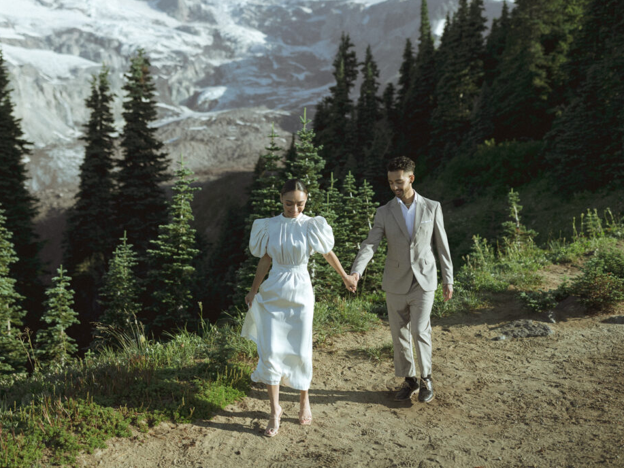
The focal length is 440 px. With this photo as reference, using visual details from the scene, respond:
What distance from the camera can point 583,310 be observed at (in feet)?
25.4

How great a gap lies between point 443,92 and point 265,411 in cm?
4493

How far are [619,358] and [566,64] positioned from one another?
32.7 metres

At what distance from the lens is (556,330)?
7.16 m

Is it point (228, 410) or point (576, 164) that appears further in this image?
point (576, 164)

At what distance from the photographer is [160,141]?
30.1 metres

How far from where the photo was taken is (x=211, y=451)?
4.44 meters

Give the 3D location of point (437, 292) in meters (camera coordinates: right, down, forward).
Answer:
(2.57, 1.21, 9.16)

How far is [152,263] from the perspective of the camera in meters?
19.0

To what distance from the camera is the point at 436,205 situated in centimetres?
518

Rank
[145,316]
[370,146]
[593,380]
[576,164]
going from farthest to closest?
[370,146] > [576,164] > [145,316] > [593,380]

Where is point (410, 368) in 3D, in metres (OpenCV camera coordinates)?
(1.18, 1.61, 5.31)

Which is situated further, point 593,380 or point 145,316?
point 145,316

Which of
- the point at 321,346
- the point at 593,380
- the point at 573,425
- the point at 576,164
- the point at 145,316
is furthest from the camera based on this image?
the point at 576,164

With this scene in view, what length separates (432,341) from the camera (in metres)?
7.29

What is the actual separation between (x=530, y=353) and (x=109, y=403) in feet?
18.7

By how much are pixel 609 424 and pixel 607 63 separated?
1135 inches

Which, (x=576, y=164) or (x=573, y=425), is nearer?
(x=573, y=425)

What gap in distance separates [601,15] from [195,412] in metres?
34.6

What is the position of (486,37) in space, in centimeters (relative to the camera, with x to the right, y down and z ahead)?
(2012, -2270, 5174)

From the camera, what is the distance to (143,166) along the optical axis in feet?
95.1

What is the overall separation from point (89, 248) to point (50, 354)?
1624 centimetres

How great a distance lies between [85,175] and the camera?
103 ft
